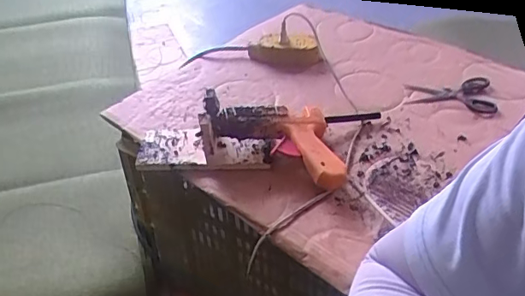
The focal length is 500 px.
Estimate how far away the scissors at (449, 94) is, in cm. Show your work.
Opposite edges: (405, 103), (496, 104)
True size parallel to the image plane: about 15.3 cm
Size in the image = sqrt((496 - 405)^2 + (104 - 103)^2) = 91 px
Distance = focal length * true size / size in the image = 500 * 15.3 / 91 = 84.1 cm
